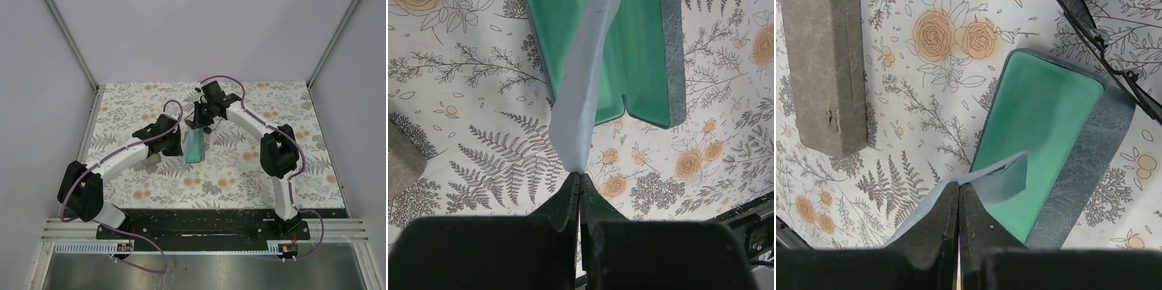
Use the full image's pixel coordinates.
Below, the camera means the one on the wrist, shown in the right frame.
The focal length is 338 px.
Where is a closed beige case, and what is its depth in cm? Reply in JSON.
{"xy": [822, 61], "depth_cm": 28.9}
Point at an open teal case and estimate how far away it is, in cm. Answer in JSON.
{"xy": [1044, 144], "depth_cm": 20.6}
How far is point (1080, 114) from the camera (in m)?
0.192
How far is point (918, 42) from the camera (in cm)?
27.5
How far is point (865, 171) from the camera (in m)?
0.356
